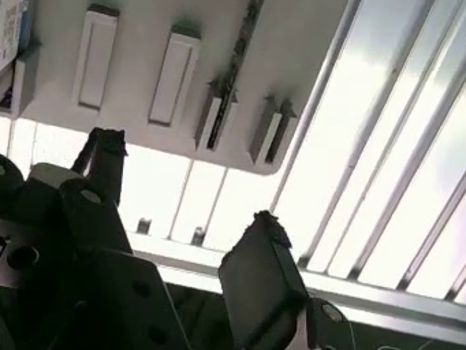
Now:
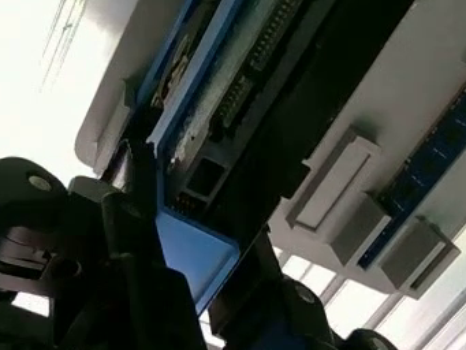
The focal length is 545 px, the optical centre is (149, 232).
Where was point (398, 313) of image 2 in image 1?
[290, 194]
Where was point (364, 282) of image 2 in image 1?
[240, 168]
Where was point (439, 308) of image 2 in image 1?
[327, 183]
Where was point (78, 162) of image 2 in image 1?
out of view
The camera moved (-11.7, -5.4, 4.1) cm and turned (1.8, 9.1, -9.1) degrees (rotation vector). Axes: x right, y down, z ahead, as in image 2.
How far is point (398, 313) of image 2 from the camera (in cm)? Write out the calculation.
Same point in image 1: (290, 194)
Lens distortion: small
With the camera's turn undone = (290, 194) rotated by (-1.8, -9.1, 9.1) degrees = (204, 227)
Disparity in x = 204 − 398 = -194 px
Pixels from centre = 204 − 149 = 55 px
Depth = (focal length × move right − pixels from centre × move ahead) / disparity = (545 × (-11.7) − 55 × 4.1) / (-194) = (-6376.5 − 225.5) / (-194) = -6602 / (-194) = 34.0 cm
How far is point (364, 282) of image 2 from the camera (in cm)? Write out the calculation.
Same point in image 1: (240, 168)
Lens distortion: small
With the camera's turn undone = (240, 168) rotated by (-1.8, -9.1, 9.1) degrees = (160, 194)
Disparity in x = 160 − 364 = -204 px
Pixels from centre = 160 − 149 = 11 px
Depth = (focal length × move right − pixels from centre × move ahead) / disparity = (545 × (-11.7) − 11 × 4.1) / (-204) = (-6376.5 − 45.1) / (-204) = -6421.6 / (-204) = 31.5 cm
